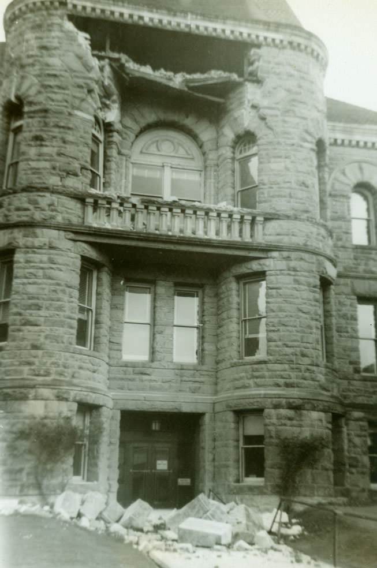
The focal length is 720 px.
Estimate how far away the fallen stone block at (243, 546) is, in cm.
1275.0
